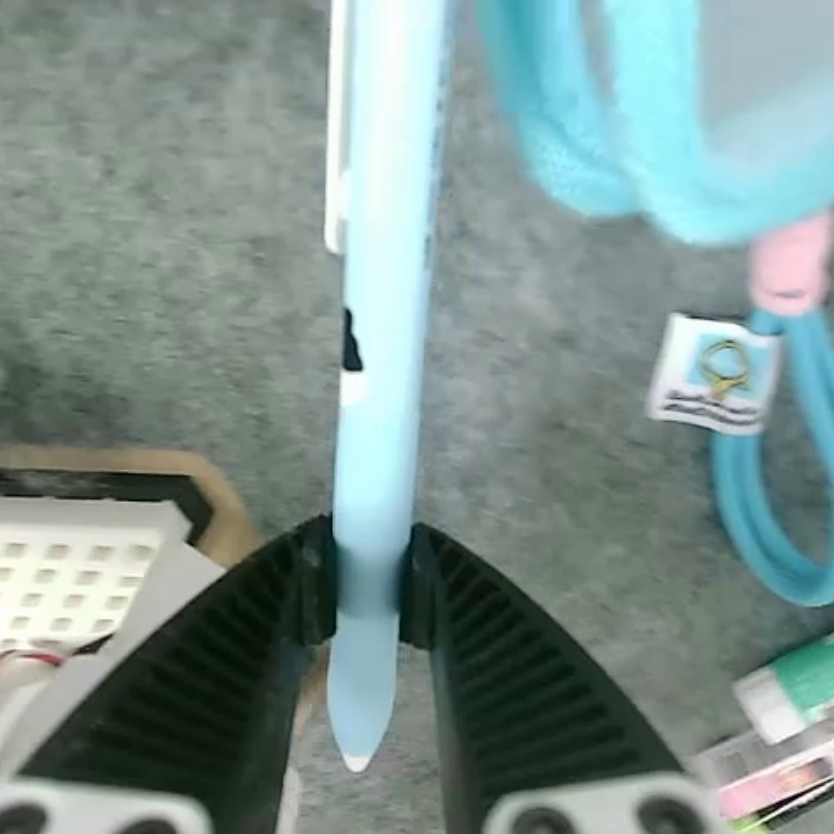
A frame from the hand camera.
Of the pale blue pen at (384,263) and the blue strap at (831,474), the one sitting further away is the blue strap.
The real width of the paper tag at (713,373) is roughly 32 mm.
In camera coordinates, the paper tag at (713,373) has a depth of 202 mm.
